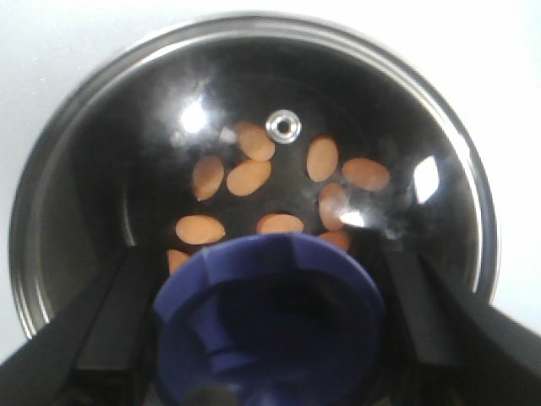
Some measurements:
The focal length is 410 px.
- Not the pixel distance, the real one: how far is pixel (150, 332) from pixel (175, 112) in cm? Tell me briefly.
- Roughly 14.8 centimetres in a straight line.
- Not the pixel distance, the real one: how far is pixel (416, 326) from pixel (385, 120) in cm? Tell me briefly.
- Roughly 11.5 centimetres in a straight line.
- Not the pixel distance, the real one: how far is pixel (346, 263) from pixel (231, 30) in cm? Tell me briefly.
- Roughly 8.8 centimetres in a straight line.
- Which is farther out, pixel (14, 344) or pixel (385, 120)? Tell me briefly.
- Pixel (14, 344) is the more distant one.
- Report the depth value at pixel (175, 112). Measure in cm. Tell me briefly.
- I'd estimate 21.8 centimetres.
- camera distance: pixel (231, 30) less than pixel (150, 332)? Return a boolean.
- false
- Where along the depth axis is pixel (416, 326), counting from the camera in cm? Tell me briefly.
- About 8.5 centimetres from the camera.
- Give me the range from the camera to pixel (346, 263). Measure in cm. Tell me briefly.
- 9.4 centimetres, roughly.
